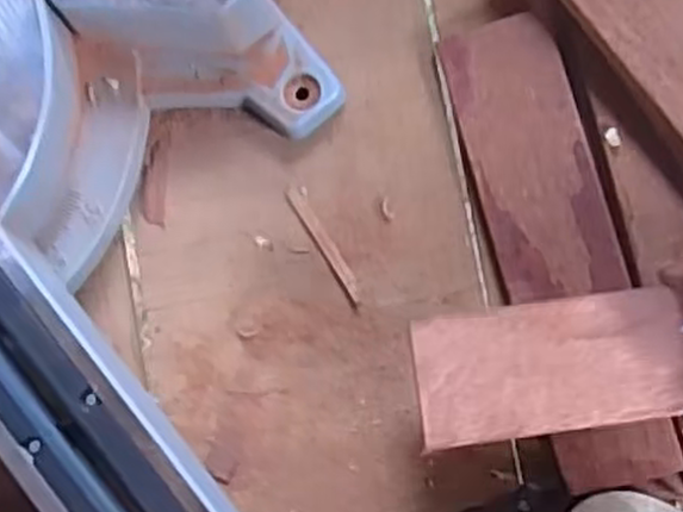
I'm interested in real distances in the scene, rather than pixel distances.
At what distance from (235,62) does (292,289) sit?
0.132m

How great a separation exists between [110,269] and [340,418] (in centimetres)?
15.8

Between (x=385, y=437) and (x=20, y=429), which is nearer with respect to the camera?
(x=20, y=429)

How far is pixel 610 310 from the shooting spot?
1.481 ft

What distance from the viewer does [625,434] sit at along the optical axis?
48.1 cm

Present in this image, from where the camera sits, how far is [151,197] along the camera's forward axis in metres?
0.529

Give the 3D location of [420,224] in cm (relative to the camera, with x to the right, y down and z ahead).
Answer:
(4.5, -1.8, 52.0)

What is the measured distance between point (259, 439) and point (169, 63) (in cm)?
21.8

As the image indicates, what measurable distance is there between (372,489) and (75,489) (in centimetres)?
15.8

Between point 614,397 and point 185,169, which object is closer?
point 614,397

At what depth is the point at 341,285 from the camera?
20.33 inches

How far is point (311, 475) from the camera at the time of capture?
1.667ft

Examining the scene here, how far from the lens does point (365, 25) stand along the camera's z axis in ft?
1.749

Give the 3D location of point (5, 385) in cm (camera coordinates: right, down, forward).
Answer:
(-16.6, 6.4, 45.4)

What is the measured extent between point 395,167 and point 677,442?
0.216 m

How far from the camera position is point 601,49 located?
484mm

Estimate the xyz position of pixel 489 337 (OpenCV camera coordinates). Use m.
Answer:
(0.073, 0.040, 0.447)

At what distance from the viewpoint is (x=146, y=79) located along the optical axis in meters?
0.512

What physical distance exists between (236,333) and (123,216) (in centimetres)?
9.5

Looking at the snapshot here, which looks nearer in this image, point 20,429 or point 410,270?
point 20,429

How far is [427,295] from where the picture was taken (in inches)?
20.30
